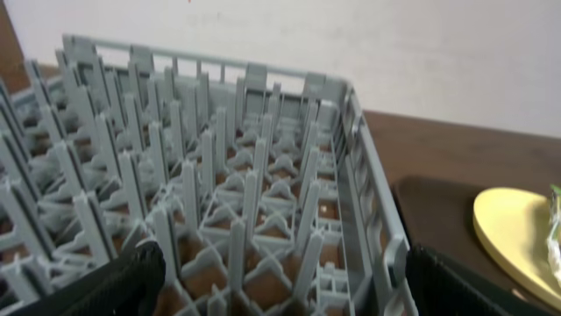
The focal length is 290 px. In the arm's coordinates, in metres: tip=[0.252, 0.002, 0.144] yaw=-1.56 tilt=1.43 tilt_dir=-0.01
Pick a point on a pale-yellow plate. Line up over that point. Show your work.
Pale-yellow plate: at (511, 211)
Spot straight below the gripper: below the image
Error right in the image ≈ 0.323 m
Error up in the image ≈ 0.209 m
Image right, in the arm's axes = (cos(yaw), sin(yaw)) = (cos(-1.56), sin(-1.56)) = (0.011, -1.000)
Image up, in the arm's axes = (-sin(yaw), cos(yaw)) = (1.000, 0.011)
Move = error right × image right + error up × image up = 0.323 × (0.011, -1.000) + 0.209 × (1.000, 0.011) = (0.213, -0.321) m
Target = tip + move = (0.252, 0.002) + (0.213, -0.321) = (0.465, -0.319) m
Distance to move = √(0.213² + (-0.321)²) = 0.385 m
Lined up before moving (within 0.02 m)? 0.385 ≥ 0.02, so no
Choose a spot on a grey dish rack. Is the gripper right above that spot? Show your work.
Grey dish rack: at (213, 162)
Spot straight below the gripper: below the image
Error right in the image ≈ -0.060 m
Error up in the image ≈ 0.186 m
Image right, in the arm's axes = (cos(yaw), sin(yaw)) = (cos(-1.56), sin(-1.56)) = (0.011, -1.000)
Image up, in the arm's axes = (-sin(yaw), cos(yaw)) = (1.000, 0.011)
Move = error right × image right + error up × image up = -0.060 × (0.011, -1.000) + 0.186 × (1.000, 0.011) = (0.185, 0.062) m
Target = tip + move = (0.252, 0.002) + (0.185, 0.062) = (0.437, 0.064) m
Distance to move = √(0.185² + 0.062²) = 0.195 m
Lined up (within 0.02 m)? 0.195 ≥ 0.02, so no
